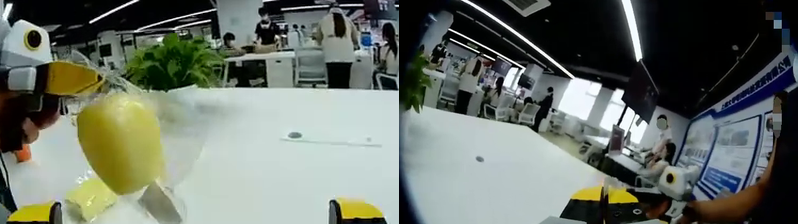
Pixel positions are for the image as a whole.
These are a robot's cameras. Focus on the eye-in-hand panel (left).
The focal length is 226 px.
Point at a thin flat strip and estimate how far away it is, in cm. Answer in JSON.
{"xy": [329, 139], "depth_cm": 51.1}
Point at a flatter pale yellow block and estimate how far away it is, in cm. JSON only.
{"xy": [90, 198], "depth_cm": 35.8}
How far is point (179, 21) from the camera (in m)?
5.471
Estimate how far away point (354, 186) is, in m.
0.317
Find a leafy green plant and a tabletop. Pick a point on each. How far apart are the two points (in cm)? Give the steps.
Leafy green plant: pixel (173, 63), depth ≈ 74.6 cm
Tabletop: pixel (280, 216), depth ≈ 30.9 cm
Gap across the image ≈ 38.0 cm
Depth gap = 74.6 - 30.9 = 43.7 cm
Total distance = √(gap across the image² + depth gap²) = √(38.0² + 43.7²) = 57.9 cm
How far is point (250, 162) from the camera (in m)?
0.493
